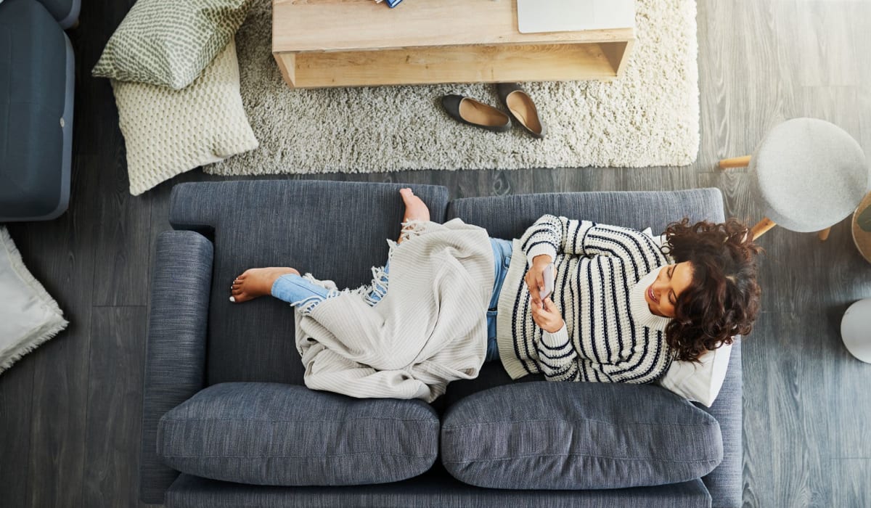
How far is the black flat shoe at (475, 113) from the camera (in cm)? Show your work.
Edges: (440, 102), (510, 125)
True size across the line of sight ≈ 26.4 cm
Apparent size = √((510 − 440)² + (125 − 102)²) = 74 px
Focal length ≈ 610 px
Depth = focal length × true size ÷ apparent size = 610 × 26.4 ÷ 74 = 217.6 cm
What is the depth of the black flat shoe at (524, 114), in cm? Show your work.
Edges: (506, 83), (540, 138)
True size across the line of sight ≈ 23.0 cm
Apparent size = √((540 − 506)² + (138 − 83)²) = 65 px
Depth = focal length × true size ÷ apparent size = 610 × 23.0 ÷ 65 = 215.8 cm
